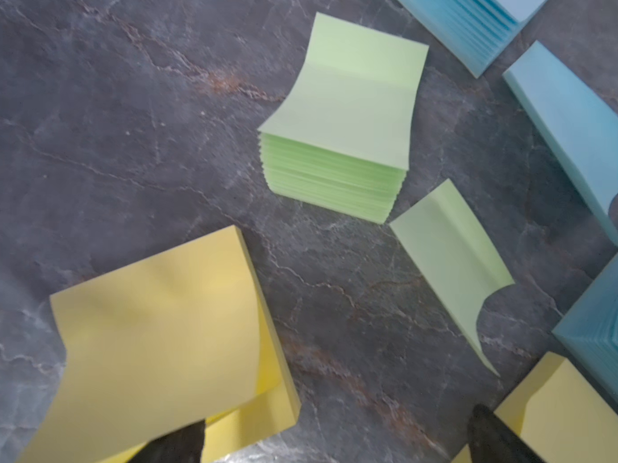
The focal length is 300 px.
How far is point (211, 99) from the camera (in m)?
0.137
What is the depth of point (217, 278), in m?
0.127
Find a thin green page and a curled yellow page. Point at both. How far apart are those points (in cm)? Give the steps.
Thin green page: pixel (439, 231), depth ≈ 13.5 cm
Curled yellow page: pixel (552, 411), depth ≈ 12.0 cm
Gap across the image ≈ 7.9 cm
Depth gap = 13.5 − 12.0 = 1.5 cm
Distance = √(gap across the image² + depth gap²) = √(7.9² + 1.5²) = 8.0 cm
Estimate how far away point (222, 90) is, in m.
0.138
